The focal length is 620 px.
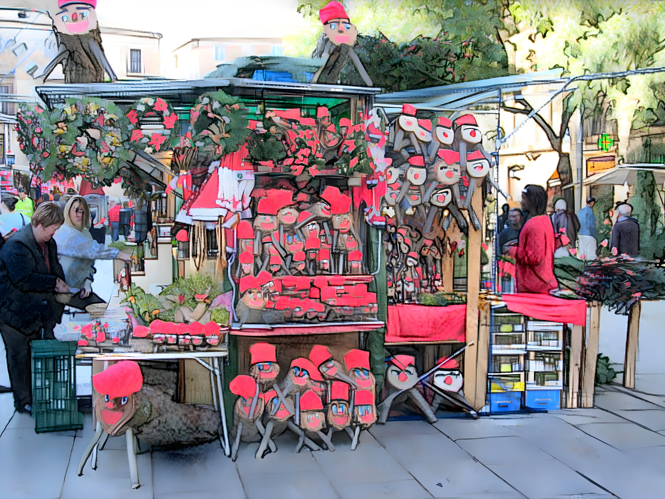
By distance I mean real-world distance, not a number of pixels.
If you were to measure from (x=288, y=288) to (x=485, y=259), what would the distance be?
1.90 metres

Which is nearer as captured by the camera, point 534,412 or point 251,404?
point 251,404

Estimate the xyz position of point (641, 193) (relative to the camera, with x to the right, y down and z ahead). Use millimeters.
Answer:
(2827, -515, 5622)

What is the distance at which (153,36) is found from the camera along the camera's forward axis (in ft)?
15.8

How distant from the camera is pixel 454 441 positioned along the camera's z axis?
16.4 ft

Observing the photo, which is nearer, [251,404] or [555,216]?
[251,404]

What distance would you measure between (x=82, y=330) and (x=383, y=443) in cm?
244

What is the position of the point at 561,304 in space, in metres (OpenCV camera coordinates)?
(2.05, 0.49, 5.48)

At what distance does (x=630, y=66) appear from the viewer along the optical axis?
553 cm

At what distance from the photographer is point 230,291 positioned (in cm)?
483

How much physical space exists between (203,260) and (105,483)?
5.63 ft

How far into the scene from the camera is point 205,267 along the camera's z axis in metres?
4.85

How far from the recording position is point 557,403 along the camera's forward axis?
18.3 ft

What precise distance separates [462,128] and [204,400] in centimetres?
310

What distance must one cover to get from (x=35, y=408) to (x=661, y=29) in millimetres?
6184

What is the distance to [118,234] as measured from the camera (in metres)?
4.76

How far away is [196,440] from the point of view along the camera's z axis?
15.4ft

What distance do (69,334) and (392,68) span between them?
10.9 feet

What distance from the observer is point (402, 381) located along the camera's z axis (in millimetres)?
5286

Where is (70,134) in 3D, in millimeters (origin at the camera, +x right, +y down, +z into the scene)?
(-1890, -828, 4481)
